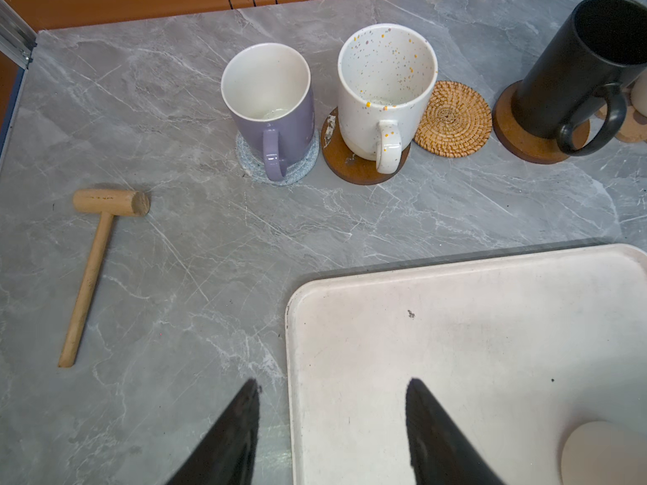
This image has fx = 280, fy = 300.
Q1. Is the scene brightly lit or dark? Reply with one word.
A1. Bright

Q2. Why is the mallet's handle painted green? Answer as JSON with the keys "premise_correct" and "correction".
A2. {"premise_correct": false, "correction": "The mallet's handle is not green; it is a plain light wood colour."}

Q3. What is the depth value of the bare rattan coaster located at <452, 118>? In metres, please. No need to be exact. Just the number.
A3. 0.34

Q4. Camera-to-glossy brown coaster located at <350, 164> range? In metres, please. No need to be exact. Just the number.
A4. 0.33

Q5. Work out whether the black cup located at <585, 68> or the wooden mallet located at <93, 259> is the more distant one.
A5. wooden mallet

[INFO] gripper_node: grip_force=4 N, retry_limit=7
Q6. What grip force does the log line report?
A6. 4 N

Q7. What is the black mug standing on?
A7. The black mug is standing on a round brown coaster.

Q8. Compute the norm of the vector from the glossy brown coaster located at <350, 164> to the speckled cup located at <385, 85>. In metres, please. No need to be exact. Just the number.
A8. 0.09

